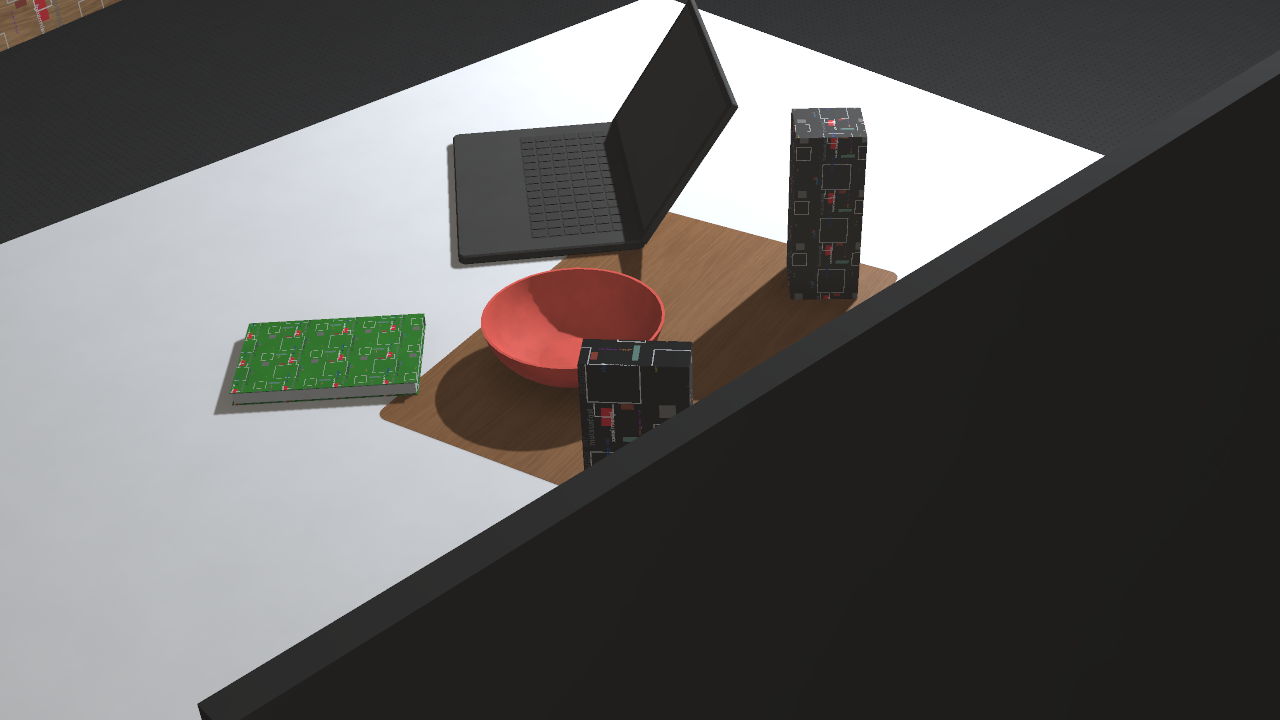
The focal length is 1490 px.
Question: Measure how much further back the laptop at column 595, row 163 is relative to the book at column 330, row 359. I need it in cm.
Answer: Approx. 35 centimetres

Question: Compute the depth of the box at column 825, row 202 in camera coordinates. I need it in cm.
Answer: Approx. 156 centimetres

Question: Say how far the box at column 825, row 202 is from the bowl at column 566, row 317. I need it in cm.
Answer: Approx. 30 centimetres

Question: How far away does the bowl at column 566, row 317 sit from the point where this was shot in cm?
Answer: Approx. 159 centimetres

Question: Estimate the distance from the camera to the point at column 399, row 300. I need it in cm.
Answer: Approx. 166 centimetres

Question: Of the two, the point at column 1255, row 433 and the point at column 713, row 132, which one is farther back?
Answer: The point at column 713, row 132

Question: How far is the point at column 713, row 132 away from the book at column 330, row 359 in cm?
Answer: Approx. 49 centimetres

